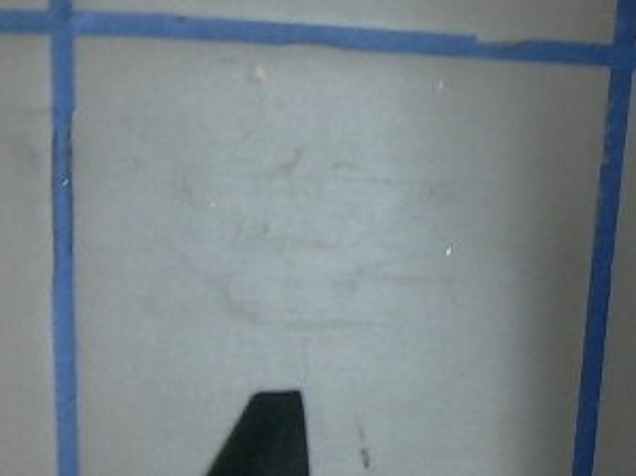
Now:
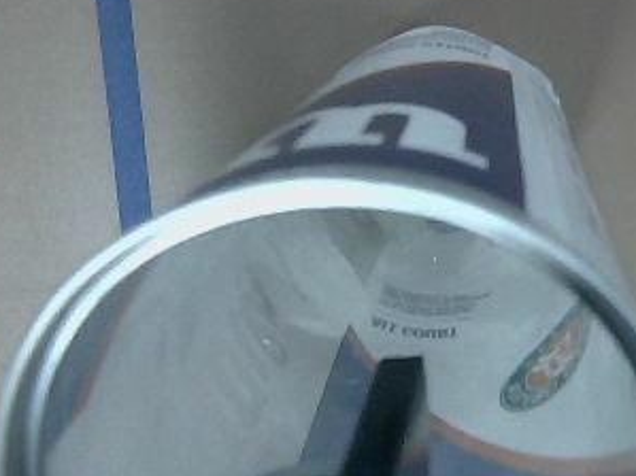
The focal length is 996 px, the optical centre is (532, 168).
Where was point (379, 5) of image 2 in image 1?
out of view
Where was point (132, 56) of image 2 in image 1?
out of view
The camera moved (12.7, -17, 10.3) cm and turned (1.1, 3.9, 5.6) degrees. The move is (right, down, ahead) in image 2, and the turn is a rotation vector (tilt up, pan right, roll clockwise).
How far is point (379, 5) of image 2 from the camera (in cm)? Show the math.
Match in image 1: out of view, so can't triangulate
Estimated depth: about 30.3 cm
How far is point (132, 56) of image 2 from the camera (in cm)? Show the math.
Match in image 1: out of view, so can't triangulate
Estimated depth: about 29.7 cm
